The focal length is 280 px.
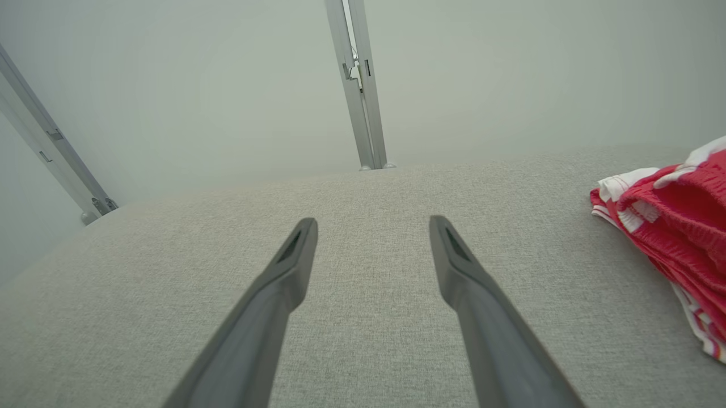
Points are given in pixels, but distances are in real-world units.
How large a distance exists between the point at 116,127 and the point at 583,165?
46.29 inches

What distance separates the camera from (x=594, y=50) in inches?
21.83

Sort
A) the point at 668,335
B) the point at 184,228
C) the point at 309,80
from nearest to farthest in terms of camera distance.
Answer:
the point at 668,335, the point at 184,228, the point at 309,80

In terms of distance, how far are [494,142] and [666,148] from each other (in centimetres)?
34.0

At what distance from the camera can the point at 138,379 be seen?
21.9 centimetres

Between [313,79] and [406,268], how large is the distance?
0.577m

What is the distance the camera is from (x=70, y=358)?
0.813ft

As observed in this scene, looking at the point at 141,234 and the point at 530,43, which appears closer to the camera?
the point at 141,234

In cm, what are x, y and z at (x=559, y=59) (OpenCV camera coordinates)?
(41.9, -30.5, 57.5)

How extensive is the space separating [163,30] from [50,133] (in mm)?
582

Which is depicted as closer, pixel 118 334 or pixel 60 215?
pixel 118 334

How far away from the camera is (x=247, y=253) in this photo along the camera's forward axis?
31.8 centimetres

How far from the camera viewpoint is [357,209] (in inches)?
14.00

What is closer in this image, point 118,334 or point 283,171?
point 118,334

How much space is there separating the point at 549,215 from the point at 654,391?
168mm

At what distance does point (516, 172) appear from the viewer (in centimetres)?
37.4

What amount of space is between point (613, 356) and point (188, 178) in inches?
41.68

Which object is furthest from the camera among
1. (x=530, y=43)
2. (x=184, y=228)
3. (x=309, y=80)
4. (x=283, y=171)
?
(x=283, y=171)

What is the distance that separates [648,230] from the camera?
0.204 metres

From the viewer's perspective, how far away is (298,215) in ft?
1.211

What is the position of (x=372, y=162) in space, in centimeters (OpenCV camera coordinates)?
(2.9, -11.3, 77.8)

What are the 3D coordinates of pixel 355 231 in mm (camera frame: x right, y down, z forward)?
(-7, 32, 315)

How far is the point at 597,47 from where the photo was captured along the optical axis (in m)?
0.551
